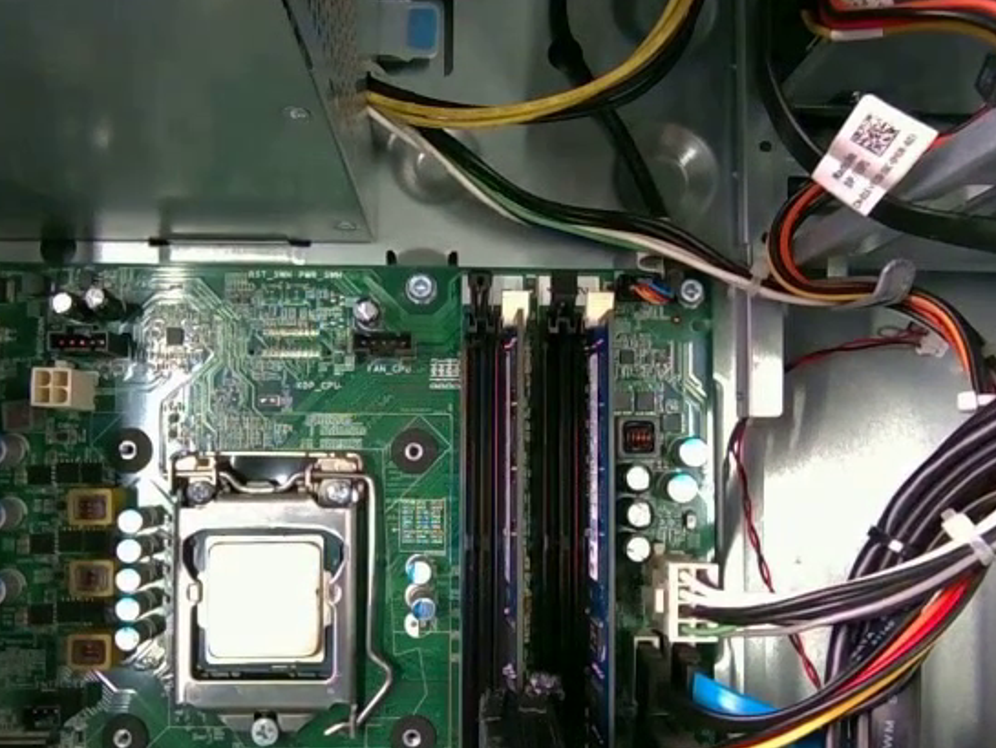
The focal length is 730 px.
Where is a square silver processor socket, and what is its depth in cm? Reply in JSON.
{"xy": [264, 584], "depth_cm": 18.6}
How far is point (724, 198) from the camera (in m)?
0.209
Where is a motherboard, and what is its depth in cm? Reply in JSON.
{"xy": [236, 525], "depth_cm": 18.7}
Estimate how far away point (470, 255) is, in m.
0.206
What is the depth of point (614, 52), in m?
0.211
